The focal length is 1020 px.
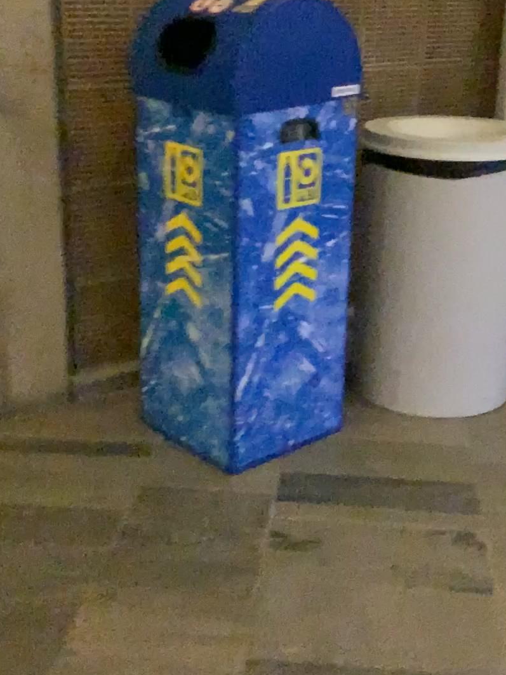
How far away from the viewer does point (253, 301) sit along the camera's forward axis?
2241 mm

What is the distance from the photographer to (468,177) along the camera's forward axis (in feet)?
7.99

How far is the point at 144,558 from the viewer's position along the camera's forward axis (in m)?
2.06

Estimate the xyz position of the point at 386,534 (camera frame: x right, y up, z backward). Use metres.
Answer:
(0.28, -0.41, -2.16)

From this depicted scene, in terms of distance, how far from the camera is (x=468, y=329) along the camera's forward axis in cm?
257

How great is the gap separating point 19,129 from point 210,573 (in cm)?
112

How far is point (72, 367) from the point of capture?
8.93ft

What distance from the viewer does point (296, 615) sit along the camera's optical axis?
1895mm

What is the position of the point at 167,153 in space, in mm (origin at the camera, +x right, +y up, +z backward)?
(-192, 416, -2290)

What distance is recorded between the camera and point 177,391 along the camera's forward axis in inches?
97.4

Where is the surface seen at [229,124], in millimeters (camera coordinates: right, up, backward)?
(-48, 441, -2092)

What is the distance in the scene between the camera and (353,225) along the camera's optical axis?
2872 mm

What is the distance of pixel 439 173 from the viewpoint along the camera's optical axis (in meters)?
2.46

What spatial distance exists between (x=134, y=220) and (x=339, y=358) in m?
0.62
